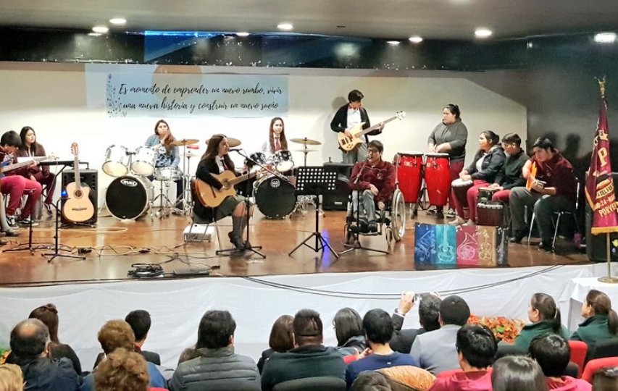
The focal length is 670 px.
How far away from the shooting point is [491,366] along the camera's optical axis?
10.0 ft

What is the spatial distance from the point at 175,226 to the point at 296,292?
303 centimetres

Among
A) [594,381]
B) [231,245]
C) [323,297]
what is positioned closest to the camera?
[594,381]

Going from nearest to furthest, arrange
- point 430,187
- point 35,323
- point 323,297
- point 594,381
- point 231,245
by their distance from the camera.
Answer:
1. point 594,381
2. point 35,323
3. point 323,297
4. point 231,245
5. point 430,187

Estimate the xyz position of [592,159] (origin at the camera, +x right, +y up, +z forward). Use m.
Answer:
(2.69, 0.34, 6.41)

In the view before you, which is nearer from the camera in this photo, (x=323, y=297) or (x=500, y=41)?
(x=323, y=297)

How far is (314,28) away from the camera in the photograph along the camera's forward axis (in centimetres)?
916

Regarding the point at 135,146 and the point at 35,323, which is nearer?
the point at 35,323

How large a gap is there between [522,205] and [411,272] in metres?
2.06

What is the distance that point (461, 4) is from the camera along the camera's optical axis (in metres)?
6.82

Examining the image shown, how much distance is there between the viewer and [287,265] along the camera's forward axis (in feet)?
20.3

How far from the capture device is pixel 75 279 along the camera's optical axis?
5555 millimetres

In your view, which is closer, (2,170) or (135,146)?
(2,170)

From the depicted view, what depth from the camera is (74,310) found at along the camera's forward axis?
5445 millimetres

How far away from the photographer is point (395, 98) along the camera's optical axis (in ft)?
35.1

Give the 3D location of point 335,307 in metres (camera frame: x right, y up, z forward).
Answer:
(0.23, -0.99, 5.94)

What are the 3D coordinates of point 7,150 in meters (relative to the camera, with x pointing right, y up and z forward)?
(-3.68, 0.54, 8.23)

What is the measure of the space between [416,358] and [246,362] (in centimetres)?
92

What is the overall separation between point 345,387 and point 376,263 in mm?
3348

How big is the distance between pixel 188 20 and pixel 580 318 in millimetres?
5671

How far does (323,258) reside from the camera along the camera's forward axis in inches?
256

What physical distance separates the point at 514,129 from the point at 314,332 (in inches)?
339

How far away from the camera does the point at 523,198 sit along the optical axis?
7.41 meters
